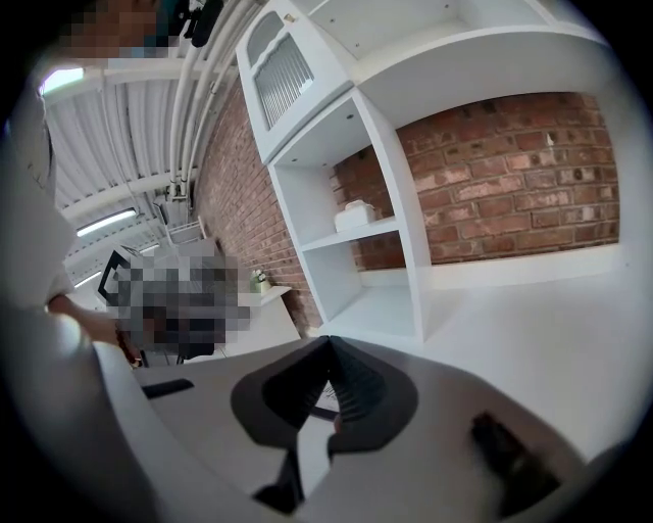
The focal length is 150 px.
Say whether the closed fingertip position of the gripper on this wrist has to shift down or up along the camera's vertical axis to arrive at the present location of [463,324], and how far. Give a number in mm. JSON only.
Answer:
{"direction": "down", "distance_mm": 94}

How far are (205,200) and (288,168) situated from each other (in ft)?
8.021

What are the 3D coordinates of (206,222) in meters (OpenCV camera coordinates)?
(-2.131, -0.655, 2.219)

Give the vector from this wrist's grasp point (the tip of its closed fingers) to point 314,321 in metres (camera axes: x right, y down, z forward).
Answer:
(-0.105, 0.408, 1.004)

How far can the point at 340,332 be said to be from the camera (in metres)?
0.412

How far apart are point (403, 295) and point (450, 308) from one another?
0.148 metres

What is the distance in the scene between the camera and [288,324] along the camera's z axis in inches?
40.93

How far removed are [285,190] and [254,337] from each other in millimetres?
889

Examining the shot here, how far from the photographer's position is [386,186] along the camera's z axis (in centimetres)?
50.5

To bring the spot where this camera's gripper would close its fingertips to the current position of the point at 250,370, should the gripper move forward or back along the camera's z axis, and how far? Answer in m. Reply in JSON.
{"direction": "back", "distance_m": 0.049}

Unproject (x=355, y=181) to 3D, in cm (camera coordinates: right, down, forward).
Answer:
(10.2, -31.0, 56.5)

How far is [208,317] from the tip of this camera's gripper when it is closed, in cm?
13.2

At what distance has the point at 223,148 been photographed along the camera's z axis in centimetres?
111.9

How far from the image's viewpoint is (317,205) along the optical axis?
1.562 feet

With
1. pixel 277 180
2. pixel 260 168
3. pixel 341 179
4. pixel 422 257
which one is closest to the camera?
pixel 422 257

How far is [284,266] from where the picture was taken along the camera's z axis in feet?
3.560

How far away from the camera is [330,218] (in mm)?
514

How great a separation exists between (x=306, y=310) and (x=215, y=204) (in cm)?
175.5

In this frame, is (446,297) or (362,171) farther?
(362,171)

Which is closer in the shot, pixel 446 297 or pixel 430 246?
pixel 446 297

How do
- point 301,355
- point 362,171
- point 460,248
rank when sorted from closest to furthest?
point 301,355
point 460,248
point 362,171

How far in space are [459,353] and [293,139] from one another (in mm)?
564

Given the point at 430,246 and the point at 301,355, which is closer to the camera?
the point at 301,355

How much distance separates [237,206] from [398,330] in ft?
5.015

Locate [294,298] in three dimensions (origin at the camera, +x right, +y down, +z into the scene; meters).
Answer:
(-0.276, 0.304, 1.171)

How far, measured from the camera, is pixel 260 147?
0.348 m

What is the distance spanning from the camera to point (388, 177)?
0.217m
